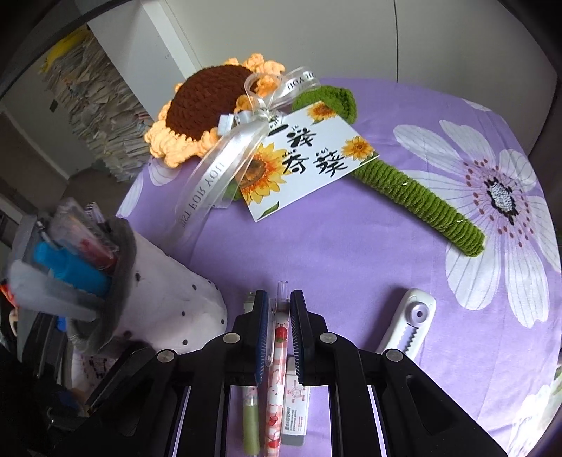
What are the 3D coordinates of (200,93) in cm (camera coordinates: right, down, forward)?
(-8.7, -16.3, 18.9)

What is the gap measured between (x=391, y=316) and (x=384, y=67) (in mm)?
537

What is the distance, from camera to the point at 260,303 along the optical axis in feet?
0.335

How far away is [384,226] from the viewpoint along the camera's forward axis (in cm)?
15.0

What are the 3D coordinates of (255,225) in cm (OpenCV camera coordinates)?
(-2.0, -1.2, 17.9)

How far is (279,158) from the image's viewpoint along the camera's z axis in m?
0.166

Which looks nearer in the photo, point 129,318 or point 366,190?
point 129,318

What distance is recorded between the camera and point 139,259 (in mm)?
80

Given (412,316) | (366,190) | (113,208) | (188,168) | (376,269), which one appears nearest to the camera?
(412,316)

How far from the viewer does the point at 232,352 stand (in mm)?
72

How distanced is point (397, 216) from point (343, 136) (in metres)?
0.077

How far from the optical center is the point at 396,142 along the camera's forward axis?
18.2 cm

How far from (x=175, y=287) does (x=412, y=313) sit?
0.439 ft

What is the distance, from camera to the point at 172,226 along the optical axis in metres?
0.205

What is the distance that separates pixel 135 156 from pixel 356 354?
131.6 cm

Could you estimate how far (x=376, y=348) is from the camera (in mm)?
117

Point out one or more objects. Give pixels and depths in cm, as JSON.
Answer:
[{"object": "pink patterned pen", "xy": [279, 338], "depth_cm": 11.5}, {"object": "green stem", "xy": [422, 200], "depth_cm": 12.9}, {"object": "sunflower card", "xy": [306, 158], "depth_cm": 16.0}, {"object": "crochet sunflower", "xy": [207, 102], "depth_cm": 19.2}, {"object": "green pen", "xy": [251, 422], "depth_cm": 10.6}, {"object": "purple flowered tablecloth", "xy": [351, 246], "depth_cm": 15.1}]

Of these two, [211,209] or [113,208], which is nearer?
[211,209]
